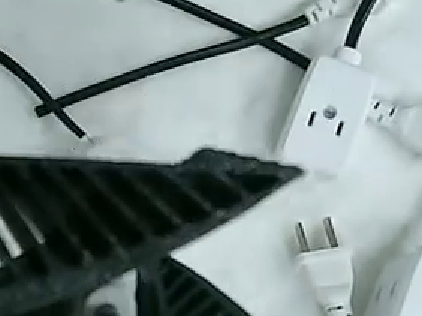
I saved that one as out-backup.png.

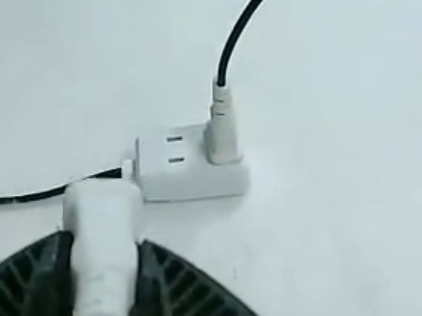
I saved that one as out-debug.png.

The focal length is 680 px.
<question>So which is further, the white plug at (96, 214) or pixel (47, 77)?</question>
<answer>pixel (47, 77)</answer>
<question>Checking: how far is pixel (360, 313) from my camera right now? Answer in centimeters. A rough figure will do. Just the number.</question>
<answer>26</answer>
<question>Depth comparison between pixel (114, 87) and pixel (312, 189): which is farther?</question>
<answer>pixel (114, 87)</answer>
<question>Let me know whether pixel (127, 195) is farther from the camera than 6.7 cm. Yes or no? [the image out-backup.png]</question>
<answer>Yes</answer>
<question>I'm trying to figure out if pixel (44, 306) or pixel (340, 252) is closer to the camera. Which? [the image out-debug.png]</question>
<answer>pixel (44, 306)</answer>
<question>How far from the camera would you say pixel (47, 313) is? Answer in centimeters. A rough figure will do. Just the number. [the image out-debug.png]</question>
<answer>12</answer>
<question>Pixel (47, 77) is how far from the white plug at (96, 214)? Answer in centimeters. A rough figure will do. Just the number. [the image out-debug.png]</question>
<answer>24</answer>
